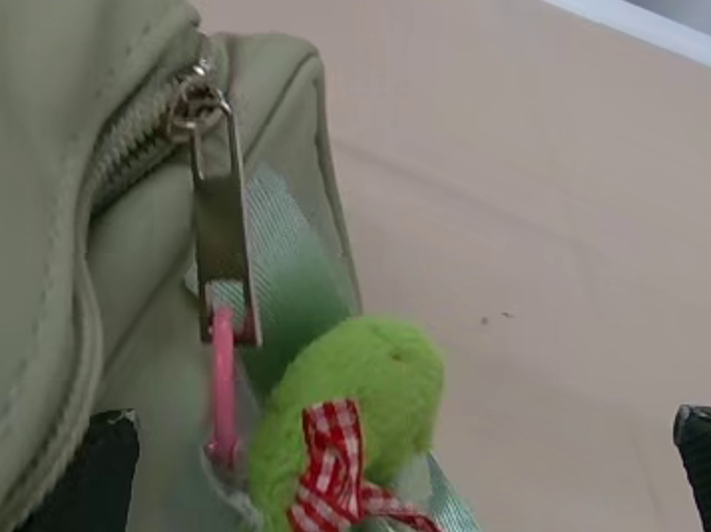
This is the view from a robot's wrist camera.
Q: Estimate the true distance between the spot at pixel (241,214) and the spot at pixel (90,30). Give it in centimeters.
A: Just about 3.4 cm.
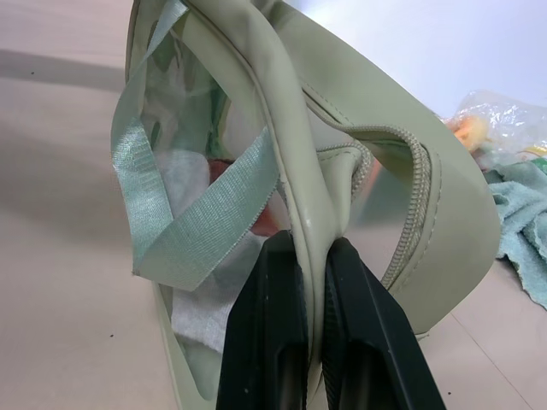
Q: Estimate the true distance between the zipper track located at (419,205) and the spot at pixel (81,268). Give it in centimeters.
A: Just about 20.6 cm.
